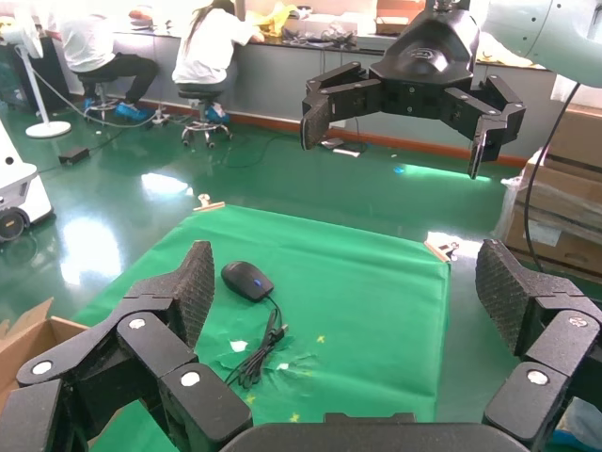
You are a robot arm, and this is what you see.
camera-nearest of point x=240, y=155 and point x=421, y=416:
point x=421, y=416
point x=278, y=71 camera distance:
3.46 meters
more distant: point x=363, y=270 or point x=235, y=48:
point x=235, y=48
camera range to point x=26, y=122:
3.84 meters
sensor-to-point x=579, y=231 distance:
1.80 meters
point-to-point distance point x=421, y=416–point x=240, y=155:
2.91 meters
